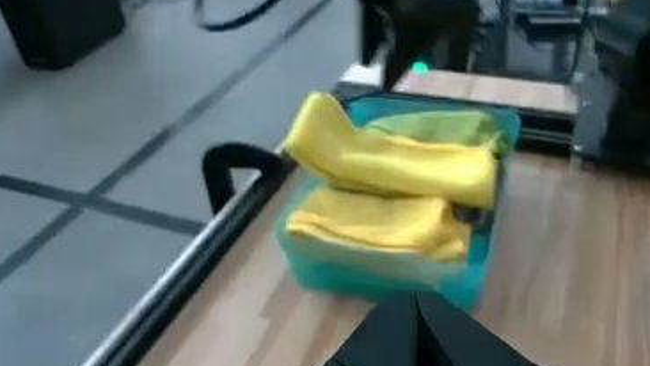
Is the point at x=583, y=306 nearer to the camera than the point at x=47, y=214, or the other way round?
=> point at x=583, y=306
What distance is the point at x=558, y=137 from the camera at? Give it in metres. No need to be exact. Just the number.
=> 0.7
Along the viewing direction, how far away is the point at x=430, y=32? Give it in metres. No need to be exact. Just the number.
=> 0.5
